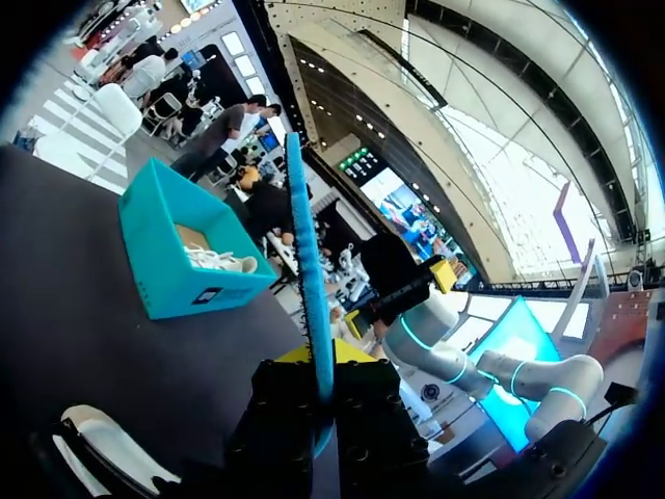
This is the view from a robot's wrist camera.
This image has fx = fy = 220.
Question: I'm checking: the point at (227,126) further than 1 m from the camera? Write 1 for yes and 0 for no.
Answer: 1

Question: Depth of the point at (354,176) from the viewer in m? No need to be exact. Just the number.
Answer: 7.2

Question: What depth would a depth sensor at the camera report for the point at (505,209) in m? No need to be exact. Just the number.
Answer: 4.3

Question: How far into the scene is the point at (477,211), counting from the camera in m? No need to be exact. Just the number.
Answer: 4.9

